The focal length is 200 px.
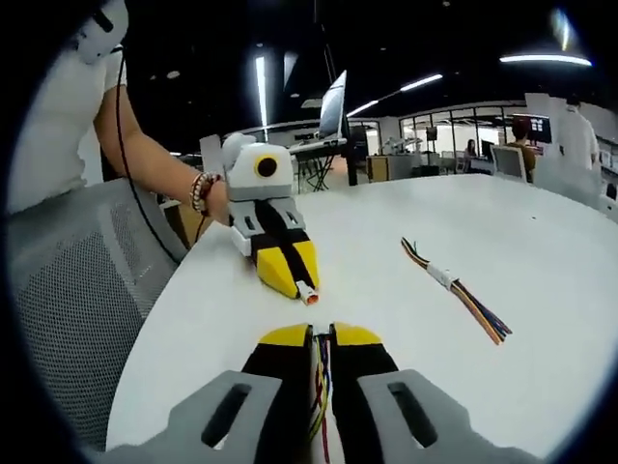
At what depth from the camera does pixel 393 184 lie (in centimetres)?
60.5

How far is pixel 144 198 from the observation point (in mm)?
248

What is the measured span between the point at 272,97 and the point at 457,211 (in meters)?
5.158

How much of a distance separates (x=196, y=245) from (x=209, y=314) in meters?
0.217

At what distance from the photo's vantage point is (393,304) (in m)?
0.140

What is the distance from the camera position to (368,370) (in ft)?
0.207

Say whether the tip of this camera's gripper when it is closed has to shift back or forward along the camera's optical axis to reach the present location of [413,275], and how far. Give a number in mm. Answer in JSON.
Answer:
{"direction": "forward", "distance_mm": 39}

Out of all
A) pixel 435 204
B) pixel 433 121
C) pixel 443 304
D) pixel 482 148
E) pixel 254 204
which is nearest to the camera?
pixel 443 304

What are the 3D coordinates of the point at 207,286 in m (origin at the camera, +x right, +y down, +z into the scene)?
(-0.119, 0.055, 0.194)

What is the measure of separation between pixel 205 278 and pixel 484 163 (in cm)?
484.0

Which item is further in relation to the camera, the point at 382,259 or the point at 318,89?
the point at 318,89

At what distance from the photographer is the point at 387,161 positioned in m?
4.609

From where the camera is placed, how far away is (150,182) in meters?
0.249

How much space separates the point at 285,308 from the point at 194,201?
20.7 cm

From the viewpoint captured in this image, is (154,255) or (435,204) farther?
(435,204)

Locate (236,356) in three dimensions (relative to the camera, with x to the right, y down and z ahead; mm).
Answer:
(-53, 80, 110)

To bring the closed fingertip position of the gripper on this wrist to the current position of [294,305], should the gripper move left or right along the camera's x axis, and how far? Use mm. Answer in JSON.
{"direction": "left", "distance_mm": 29}

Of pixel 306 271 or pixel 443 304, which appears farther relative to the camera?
pixel 306 271

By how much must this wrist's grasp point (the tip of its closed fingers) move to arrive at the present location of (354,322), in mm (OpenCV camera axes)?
(15, 4, 3)

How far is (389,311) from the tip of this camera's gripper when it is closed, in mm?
41

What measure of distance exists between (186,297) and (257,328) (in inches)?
4.03

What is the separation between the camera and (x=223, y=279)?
8.06 inches

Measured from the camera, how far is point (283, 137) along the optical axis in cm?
553.4

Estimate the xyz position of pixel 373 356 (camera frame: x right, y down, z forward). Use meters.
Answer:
(0.024, 0.051, 0.073)

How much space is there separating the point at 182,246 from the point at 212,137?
257.01 inches

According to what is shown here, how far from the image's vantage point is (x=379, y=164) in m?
4.753

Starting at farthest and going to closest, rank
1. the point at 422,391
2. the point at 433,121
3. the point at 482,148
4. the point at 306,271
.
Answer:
the point at 433,121, the point at 482,148, the point at 306,271, the point at 422,391
